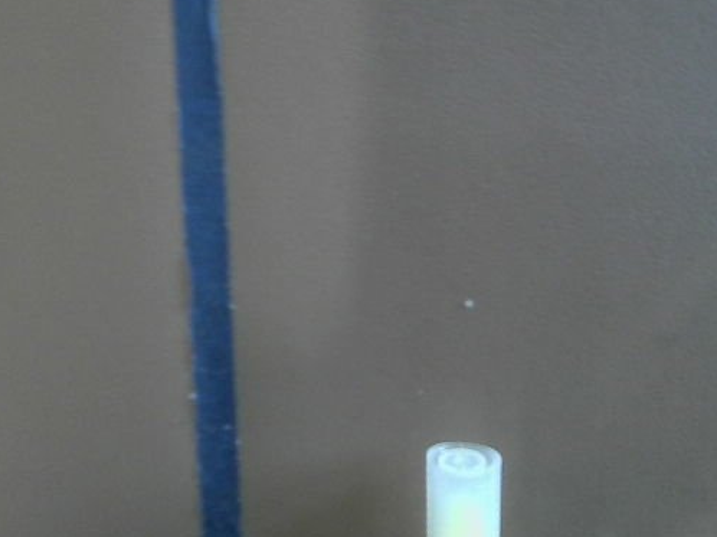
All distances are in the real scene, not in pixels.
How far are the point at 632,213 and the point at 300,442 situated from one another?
9.0cm

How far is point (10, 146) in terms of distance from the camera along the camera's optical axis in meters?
0.155

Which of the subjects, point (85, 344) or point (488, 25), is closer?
point (488, 25)

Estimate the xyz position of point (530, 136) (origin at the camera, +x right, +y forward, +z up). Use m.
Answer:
(0.036, 0.138, 0.028)

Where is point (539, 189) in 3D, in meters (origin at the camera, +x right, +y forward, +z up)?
(0.038, 0.139, 0.017)

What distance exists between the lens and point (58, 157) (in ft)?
0.504

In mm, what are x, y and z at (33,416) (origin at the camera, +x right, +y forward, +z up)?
(-78, 164, -36)

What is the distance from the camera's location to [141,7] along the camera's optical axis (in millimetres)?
146

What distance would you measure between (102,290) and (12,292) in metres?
0.022

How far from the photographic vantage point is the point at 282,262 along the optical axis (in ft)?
0.491

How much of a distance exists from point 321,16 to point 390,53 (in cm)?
1.6

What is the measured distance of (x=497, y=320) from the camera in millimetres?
144

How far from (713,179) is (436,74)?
0.201 ft

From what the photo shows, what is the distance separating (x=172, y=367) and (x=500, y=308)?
0.251ft

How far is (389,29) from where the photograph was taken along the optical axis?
139 mm

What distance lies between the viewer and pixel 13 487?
6.58 inches

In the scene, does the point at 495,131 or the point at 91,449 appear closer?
the point at 495,131

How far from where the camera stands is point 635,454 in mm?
143

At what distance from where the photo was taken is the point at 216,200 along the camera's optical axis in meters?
0.150

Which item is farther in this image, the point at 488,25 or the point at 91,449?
the point at 91,449

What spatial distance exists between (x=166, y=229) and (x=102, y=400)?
4.4cm
